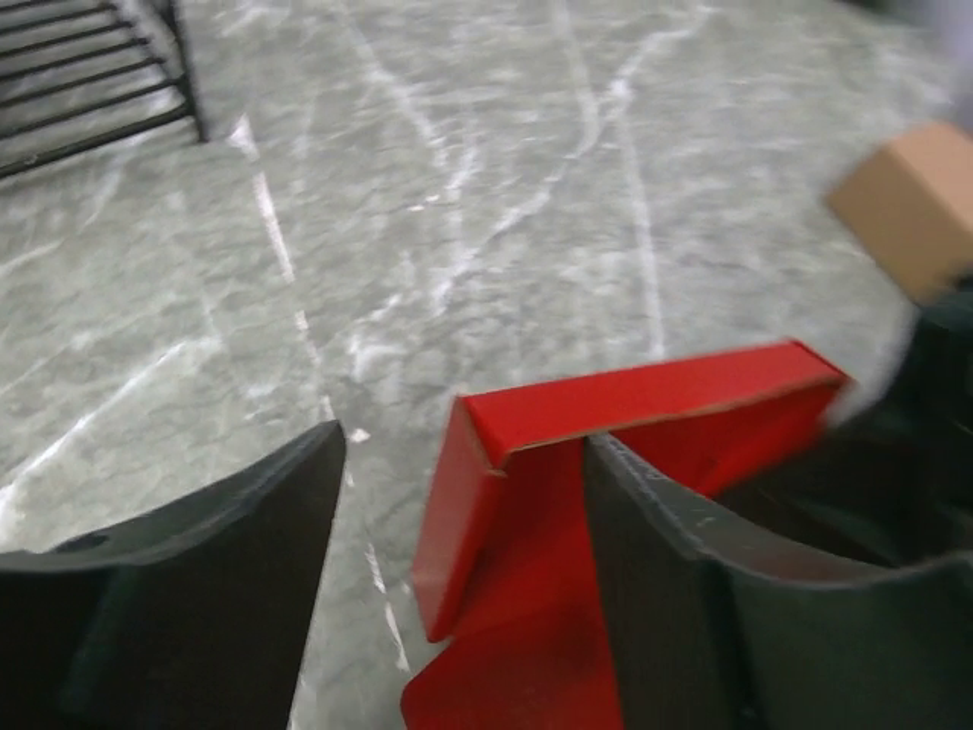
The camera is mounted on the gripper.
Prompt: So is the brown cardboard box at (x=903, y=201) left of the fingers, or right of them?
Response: Right.

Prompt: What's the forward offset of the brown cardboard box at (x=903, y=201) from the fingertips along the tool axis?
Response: 0.212 m.

